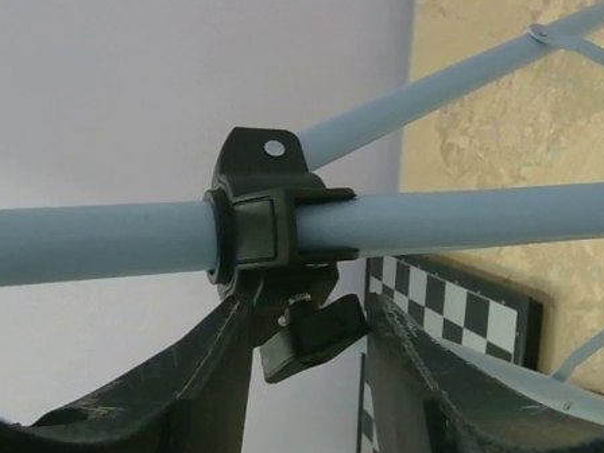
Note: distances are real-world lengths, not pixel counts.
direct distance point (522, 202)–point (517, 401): 82 mm.
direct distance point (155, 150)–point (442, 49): 330 mm.
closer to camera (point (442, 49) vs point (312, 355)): Point (312, 355).
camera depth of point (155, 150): 661 mm.
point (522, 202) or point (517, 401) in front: Point (517, 401).
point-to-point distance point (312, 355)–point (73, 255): 63 mm.
